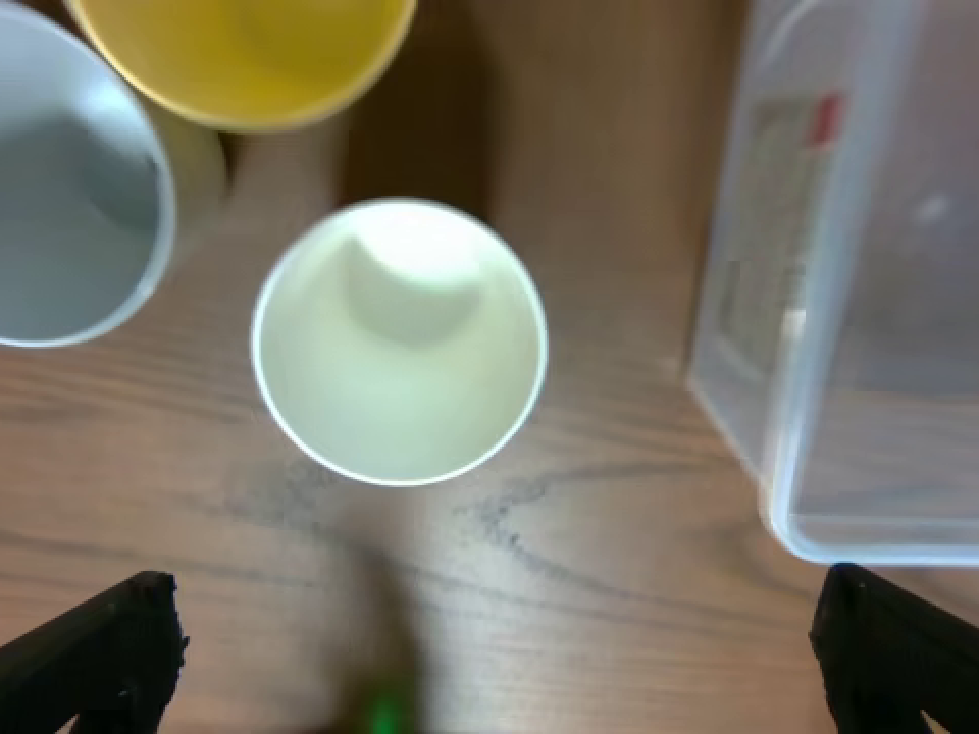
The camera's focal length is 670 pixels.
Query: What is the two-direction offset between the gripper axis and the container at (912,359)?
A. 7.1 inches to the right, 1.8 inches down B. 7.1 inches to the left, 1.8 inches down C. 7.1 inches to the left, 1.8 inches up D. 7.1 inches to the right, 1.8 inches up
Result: A.
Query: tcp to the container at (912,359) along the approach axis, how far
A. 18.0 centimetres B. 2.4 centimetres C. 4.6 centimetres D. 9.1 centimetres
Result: A.
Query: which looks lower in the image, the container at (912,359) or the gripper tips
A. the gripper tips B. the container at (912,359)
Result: A.
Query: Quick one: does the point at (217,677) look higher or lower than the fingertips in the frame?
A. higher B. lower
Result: B.
